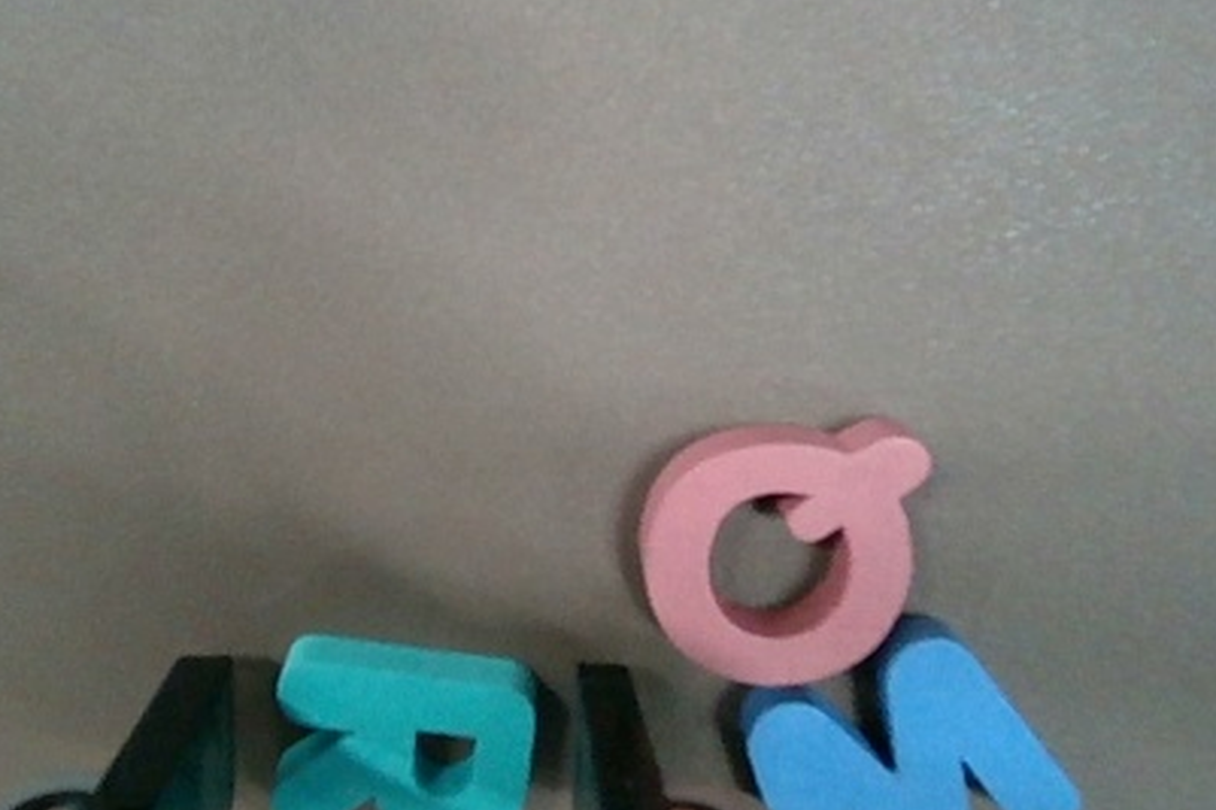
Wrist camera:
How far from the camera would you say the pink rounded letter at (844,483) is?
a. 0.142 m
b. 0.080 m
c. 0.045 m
a. 0.142 m

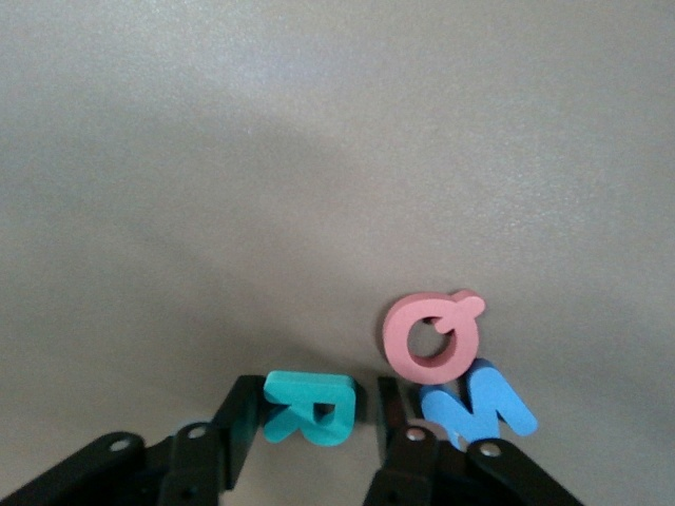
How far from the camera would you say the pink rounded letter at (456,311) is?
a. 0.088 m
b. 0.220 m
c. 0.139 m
c. 0.139 m

